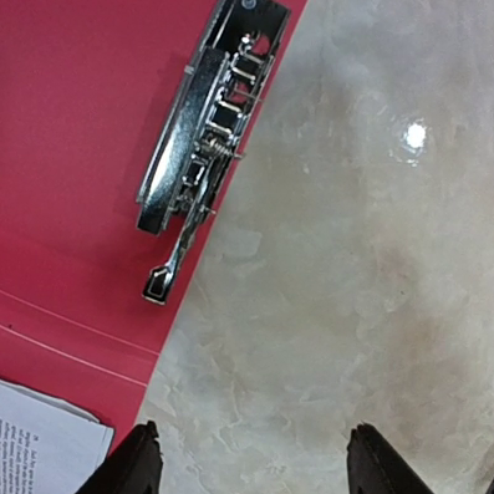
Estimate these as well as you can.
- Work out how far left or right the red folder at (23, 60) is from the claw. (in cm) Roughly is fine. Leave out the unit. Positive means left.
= 10
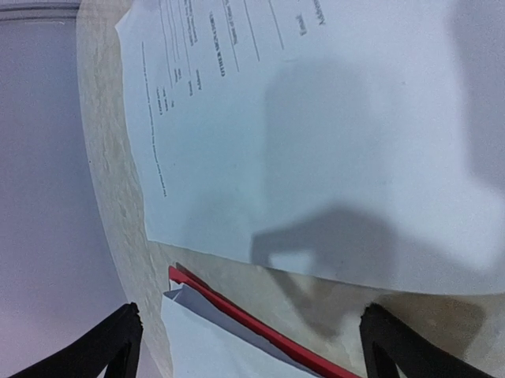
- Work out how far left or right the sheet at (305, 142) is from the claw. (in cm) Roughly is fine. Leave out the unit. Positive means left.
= -2
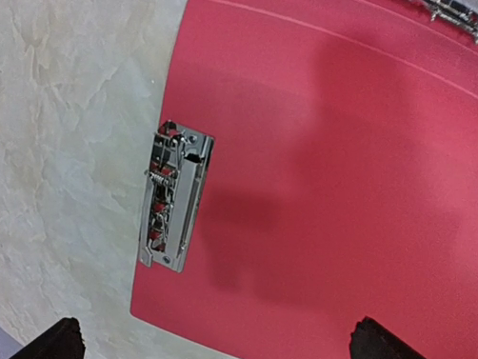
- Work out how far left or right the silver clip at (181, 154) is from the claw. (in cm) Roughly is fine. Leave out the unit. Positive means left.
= 2
